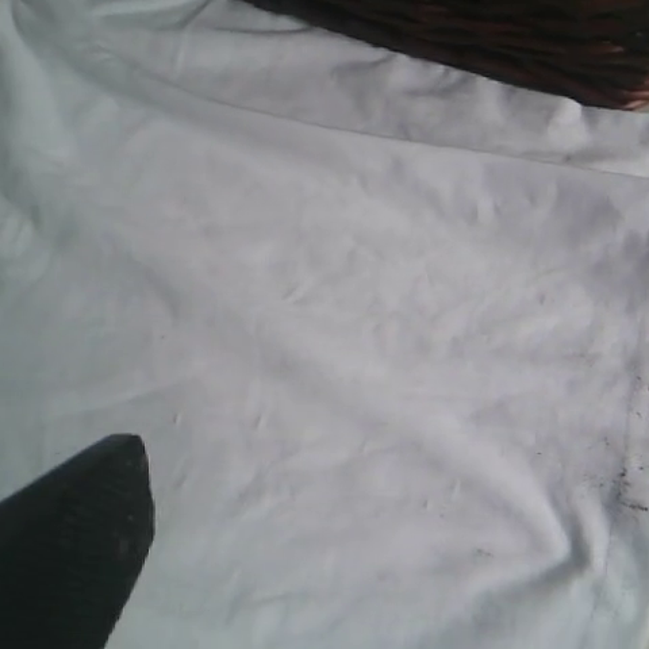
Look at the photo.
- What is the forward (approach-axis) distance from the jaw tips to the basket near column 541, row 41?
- 0.227 m
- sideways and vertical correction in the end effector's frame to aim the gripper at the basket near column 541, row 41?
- right by 0.066 m, up by 0.075 m
